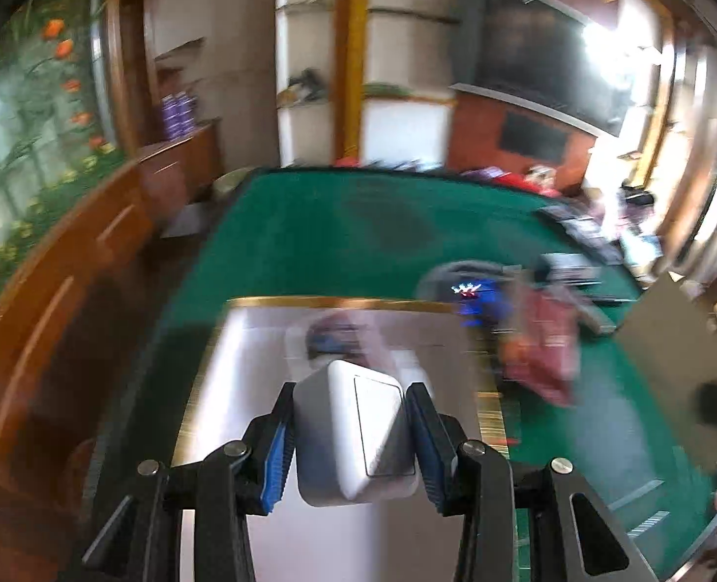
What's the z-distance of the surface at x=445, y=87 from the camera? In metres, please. It's roughly 1.302 metres from the lens.
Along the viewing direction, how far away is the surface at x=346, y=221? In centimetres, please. Around 48.8 centimetres.
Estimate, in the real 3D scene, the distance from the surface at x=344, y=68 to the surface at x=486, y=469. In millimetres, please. About 1577 millimetres, straight-line.
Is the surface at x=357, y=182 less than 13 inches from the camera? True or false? False
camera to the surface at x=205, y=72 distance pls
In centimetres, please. Around 116.0 centimetres.
